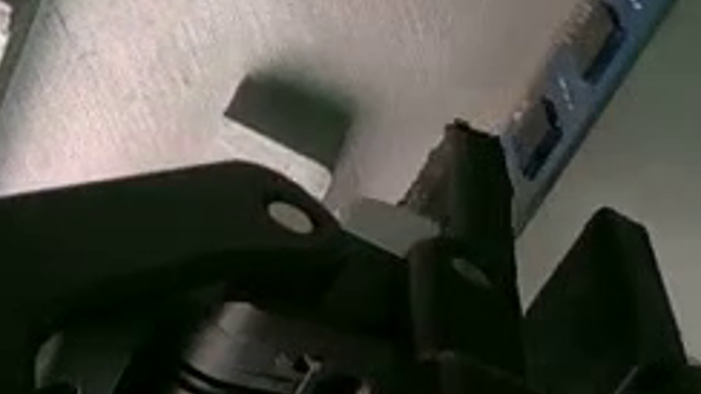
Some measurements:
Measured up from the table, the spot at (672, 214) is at 0.000 meters.
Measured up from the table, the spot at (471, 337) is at 0.065 meters.
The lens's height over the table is 0.160 meters.
